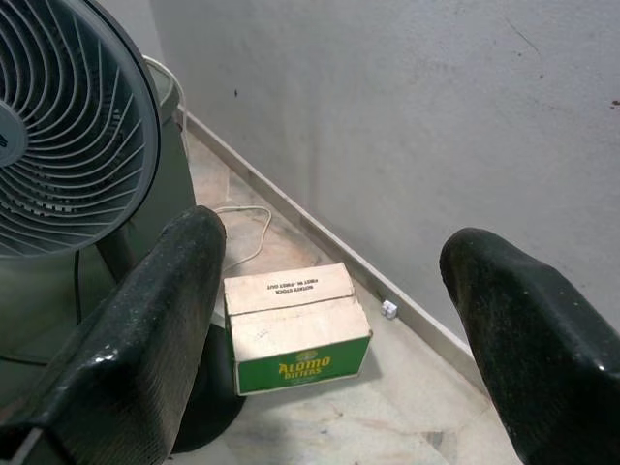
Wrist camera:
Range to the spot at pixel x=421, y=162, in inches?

~29.5 in

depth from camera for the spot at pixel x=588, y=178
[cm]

~54.3 cm

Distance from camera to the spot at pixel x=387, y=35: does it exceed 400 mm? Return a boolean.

true

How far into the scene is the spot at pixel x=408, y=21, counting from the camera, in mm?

~635 mm

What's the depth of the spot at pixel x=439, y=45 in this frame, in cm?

~61.2 cm

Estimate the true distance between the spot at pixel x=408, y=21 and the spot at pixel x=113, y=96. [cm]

~50.0 cm

